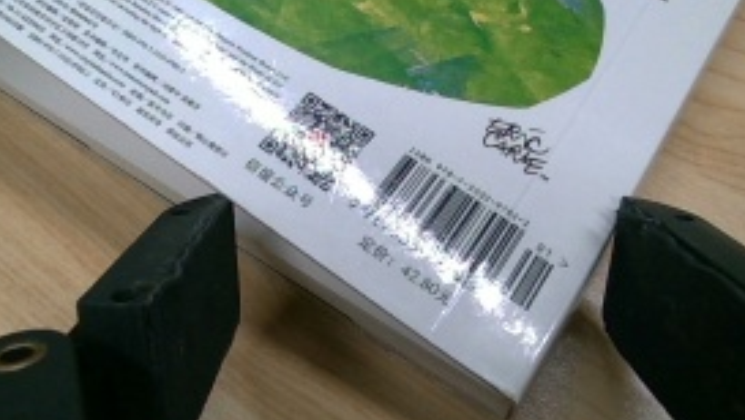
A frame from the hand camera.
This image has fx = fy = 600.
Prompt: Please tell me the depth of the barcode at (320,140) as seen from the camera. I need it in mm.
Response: 103mm

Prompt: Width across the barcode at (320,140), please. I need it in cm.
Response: 1.4cm

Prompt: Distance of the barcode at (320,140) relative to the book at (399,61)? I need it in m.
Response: 0.022m

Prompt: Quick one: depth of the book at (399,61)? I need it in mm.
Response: 110mm

